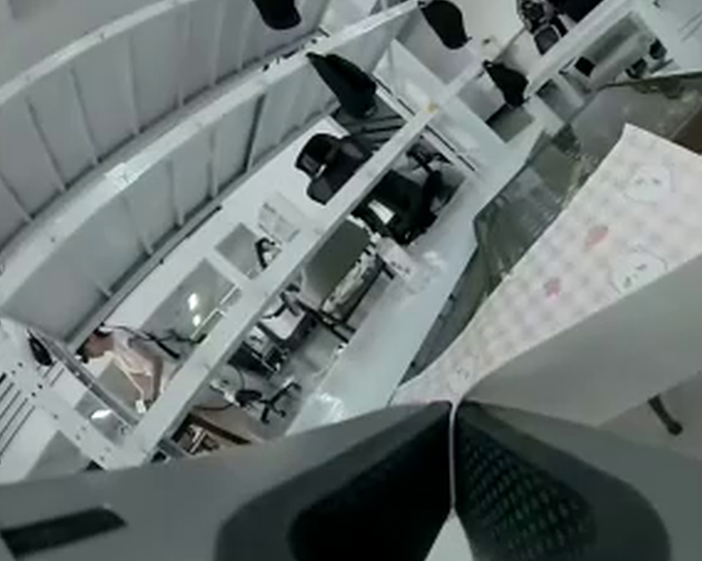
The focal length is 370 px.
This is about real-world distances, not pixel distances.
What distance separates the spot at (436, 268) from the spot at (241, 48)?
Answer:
1.088 metres
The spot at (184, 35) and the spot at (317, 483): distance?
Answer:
1.428 metres
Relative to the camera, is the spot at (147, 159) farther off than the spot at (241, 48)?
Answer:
no
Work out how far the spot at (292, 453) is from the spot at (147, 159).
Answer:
1.034 metres
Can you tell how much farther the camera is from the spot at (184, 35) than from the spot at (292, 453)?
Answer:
1.008 metres
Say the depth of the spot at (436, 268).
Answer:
1.244 metres
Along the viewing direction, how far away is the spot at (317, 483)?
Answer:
0.073 metres
